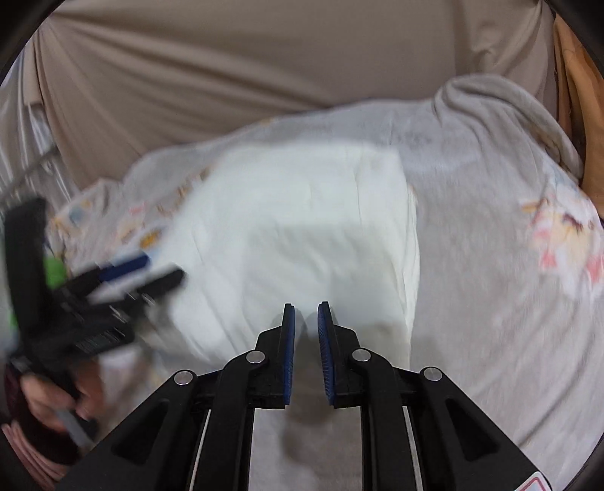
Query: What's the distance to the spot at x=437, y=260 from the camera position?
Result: 22.0 cm
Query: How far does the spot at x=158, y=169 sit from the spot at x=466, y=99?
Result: 80.7 cm
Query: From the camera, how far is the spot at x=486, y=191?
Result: 24.2 cm
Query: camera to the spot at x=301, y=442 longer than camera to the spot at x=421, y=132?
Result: no
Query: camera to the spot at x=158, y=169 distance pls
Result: 57.9 cm
